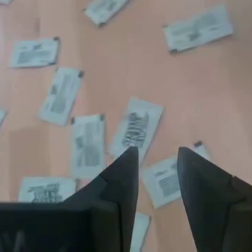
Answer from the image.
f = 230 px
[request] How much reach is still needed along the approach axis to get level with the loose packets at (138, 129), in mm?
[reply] 106 mm.
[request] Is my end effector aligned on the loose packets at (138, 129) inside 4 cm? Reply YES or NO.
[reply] YES.
